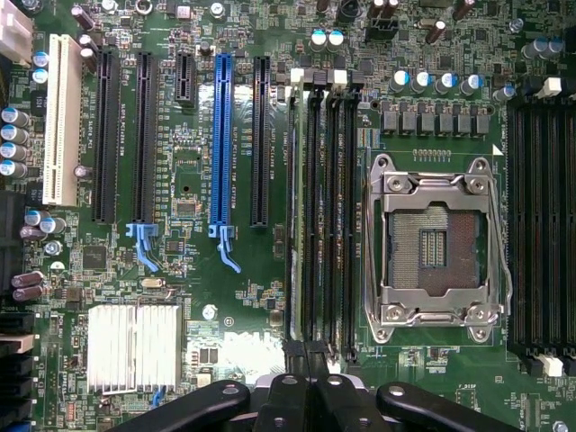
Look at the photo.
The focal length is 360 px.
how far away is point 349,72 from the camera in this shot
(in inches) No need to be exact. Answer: 8 inches
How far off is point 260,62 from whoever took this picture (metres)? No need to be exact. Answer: 0.19 metres
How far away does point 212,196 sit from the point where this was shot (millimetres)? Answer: 186 millimetres
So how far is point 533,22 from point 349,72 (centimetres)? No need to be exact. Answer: 11 centimetres
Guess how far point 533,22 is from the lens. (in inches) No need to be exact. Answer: 8 inches
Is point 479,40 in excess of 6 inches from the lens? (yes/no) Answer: yes
